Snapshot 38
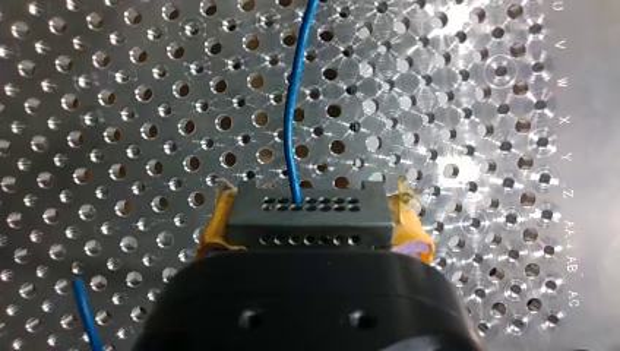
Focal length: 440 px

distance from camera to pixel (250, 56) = 0.23 m
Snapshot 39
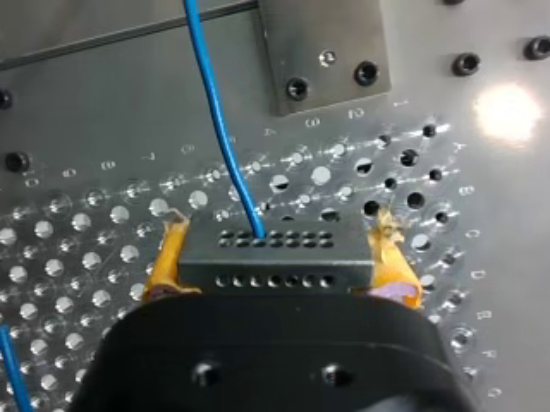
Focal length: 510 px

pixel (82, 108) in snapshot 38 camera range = 0.24 m
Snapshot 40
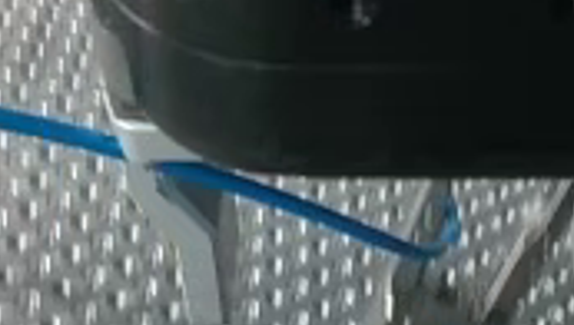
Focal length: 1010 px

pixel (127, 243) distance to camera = 0.40 m
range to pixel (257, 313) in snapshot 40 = 0.39 m
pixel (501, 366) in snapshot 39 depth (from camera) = 0.25 m
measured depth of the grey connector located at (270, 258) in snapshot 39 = 0.11 m
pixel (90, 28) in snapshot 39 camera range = 0.24 m
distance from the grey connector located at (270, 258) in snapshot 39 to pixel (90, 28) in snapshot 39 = 0.18 m
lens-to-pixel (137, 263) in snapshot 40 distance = 0.40 m
